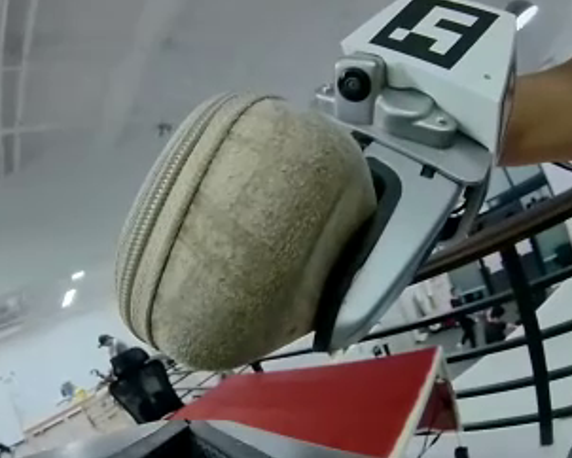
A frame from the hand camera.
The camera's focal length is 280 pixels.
From the camera's viewpoint, is point (44, 158) closer in than point (341, 381)? (yes/no)
no
From the camera's viewpoint, is point (61, 57) closer in than point (19, 88)? (yes/no)
no
From the camera's viewpoint, is point (285, 428) closer in than point (57, 46)? (yes/no)
yes
What's the depth to point (377, 385)?
1.08 meters
